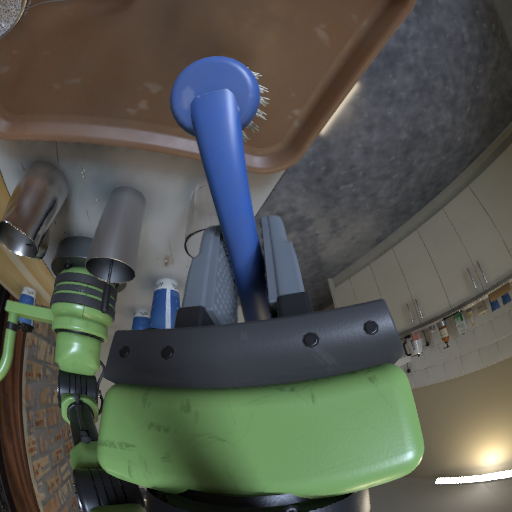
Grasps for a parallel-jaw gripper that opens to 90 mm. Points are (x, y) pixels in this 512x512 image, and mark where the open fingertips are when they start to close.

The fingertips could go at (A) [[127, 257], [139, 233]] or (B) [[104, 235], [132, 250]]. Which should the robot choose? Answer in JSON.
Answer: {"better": "A", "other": "too_narrow"}

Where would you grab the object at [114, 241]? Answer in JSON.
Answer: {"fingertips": [[85, 232], [148, 250]]}

